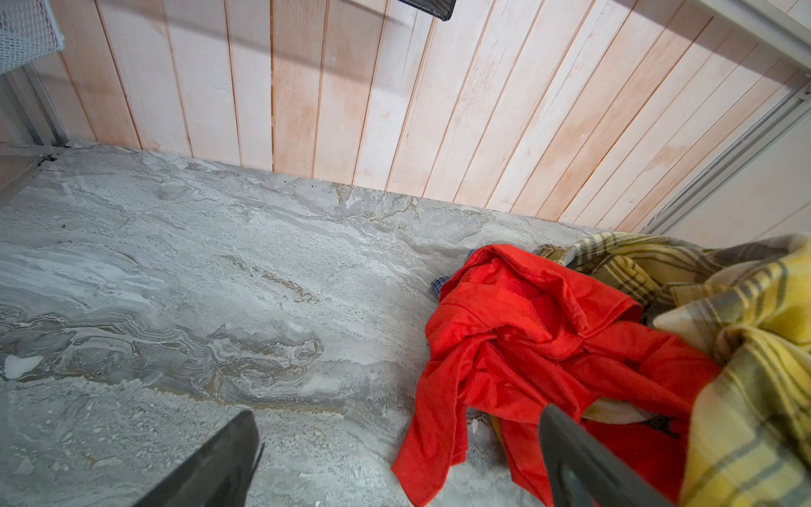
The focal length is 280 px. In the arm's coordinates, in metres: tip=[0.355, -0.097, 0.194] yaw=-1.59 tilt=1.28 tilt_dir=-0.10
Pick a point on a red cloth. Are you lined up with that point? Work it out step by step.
Red cloth: at (536, 336)
Where the gripper would land if lowered straight down: below the picture
Error right in the picture ~ 0.136 m
Error up in the picture ~ 0.093 m
Picture right, in the arm's axes = (cos(yaw), sin(yaw)) = (cos(-1.59), sin(-1.59)) = (-0.019, -1.000)
Picture up, in the arm's axes = (-sin(yaw), cos(yaw)) = (1.000, -0.019)
Move = error right * picture right + error up * picture up = 0.136 * (-0.019, -1.000) + 0.093 * (1.000, -0.019) = (0.090, -0.138) m
Goal = tip + move = (0.355, -0.097) + (0.090, -0.138) = (0.445, -0.235) m
Length of the move = sqrt(0.090**2 + (-0.138)**2) = 0.165 m
Lined up (within 0.02 m)? 0.165 >= 0.02, so no
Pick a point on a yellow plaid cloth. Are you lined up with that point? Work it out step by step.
Yellow plaid cloth: at (730, 298)
Where the gripper would land if lowered straight down: below the picture
Error right in the picture ~ 0.235 m
Error up in the picture ~ 0.090 m
Picture right, in the arm's axes = (cos(yaw), sin(yaw)) = (cos(-1.59), sin(-1.59)) = (-0.019, -1.000)
Picture up, in the arm's axes = (-sin(yaw), cos(yaw)) = (1.000, -0.019)
Move = error right * picture right + error up * picture up = 0.235 * (-0.019, -1.000) + 0.090 * (1.000, -0.019) = (0.086, -0.237) m
Goal = tip + move = (0.355, -0.097) + (0.086, -0.237) = (0.441, -0.334) m
Length of the move = sqrt(0.086**2 + (-0.237)**2) = 0.252 m
Lined up (within 0.02 m)? 0.252 >= 0.02, so no
